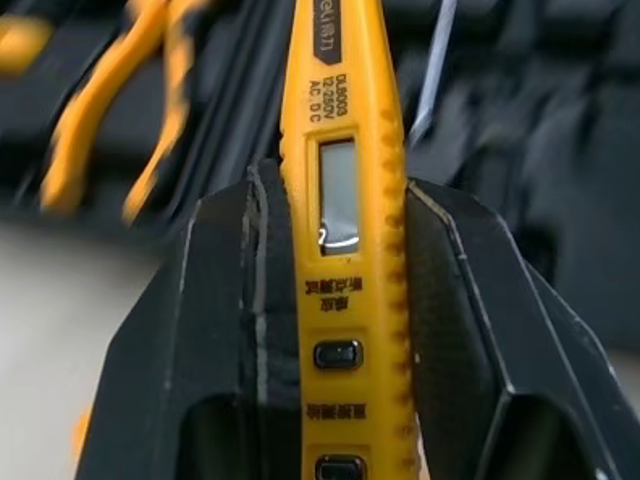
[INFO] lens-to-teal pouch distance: not found
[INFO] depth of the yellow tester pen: 4 inches
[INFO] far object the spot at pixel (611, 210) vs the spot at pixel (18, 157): the spot at pixel (18, 157)
